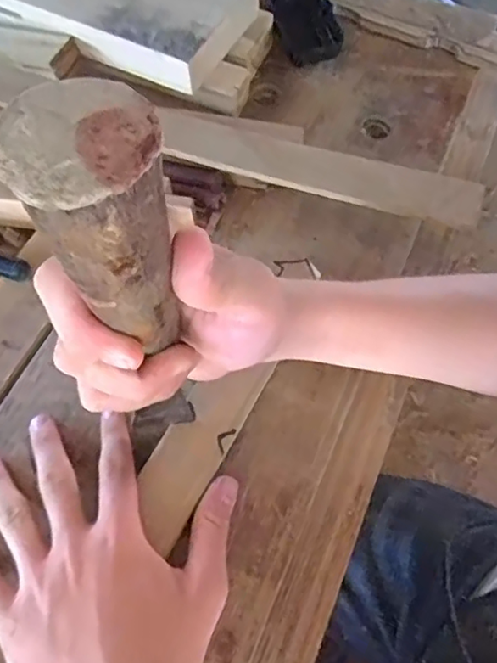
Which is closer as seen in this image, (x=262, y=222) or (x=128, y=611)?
(x=128, y=611)

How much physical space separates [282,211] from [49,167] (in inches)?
13.28

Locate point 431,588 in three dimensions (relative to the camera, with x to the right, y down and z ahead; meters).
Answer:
(0.143, 0.198, 0.485)

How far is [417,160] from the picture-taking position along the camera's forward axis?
0.47 m

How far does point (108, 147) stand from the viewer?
0.407 ft

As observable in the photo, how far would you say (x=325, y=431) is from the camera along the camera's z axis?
37.7 cm

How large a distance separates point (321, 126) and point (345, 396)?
240 millimetres

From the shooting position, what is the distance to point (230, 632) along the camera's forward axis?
0.33m

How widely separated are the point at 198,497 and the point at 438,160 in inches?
12.67

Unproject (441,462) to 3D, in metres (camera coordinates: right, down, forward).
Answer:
(0.399, 0.264, 1.251)

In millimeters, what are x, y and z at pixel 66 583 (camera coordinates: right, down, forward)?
(-89, 122, 306)

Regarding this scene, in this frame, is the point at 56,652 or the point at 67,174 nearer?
the point at 67,174

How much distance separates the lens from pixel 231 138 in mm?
423

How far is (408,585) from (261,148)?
0.37 meters

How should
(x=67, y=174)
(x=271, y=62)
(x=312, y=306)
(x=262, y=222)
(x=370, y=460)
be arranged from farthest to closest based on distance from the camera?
(x=271, y=62) → (x=262, y=222) → (x=370, y=460) → (x=312, y=306) → (x=67, y=174)

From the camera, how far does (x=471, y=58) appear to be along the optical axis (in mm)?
506

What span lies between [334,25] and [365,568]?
1.572 ft

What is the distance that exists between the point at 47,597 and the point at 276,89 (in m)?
0.42

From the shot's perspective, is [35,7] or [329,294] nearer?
[329,294]

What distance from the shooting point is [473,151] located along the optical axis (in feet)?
1.61

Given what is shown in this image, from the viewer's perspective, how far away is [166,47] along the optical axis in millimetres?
430

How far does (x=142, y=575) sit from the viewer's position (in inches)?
12.10

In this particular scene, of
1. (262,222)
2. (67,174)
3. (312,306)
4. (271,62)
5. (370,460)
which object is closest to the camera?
(67,174)
